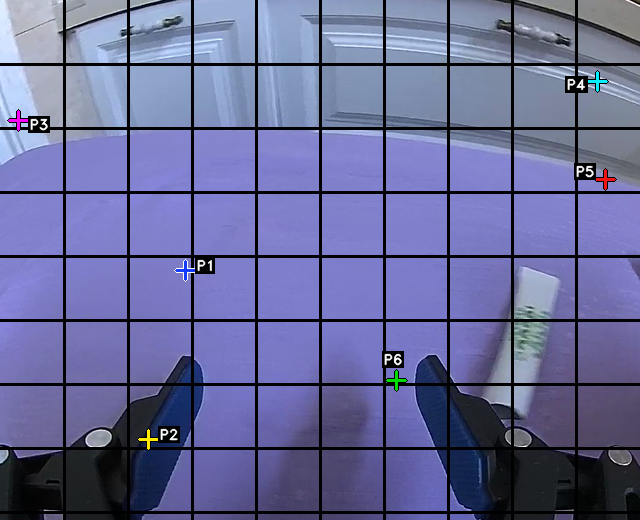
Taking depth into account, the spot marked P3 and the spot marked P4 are 0.951 metres apart.
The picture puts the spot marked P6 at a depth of 0.145 metres.
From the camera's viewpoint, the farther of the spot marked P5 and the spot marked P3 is the spot marked P3.
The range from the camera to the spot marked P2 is 0.073 metres.
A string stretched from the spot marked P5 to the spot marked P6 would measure 0.273 metres.
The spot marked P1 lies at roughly 0.194 metres from the camera.
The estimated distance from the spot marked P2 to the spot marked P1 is 0.130 metres.
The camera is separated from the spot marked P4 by 0.426 metres.
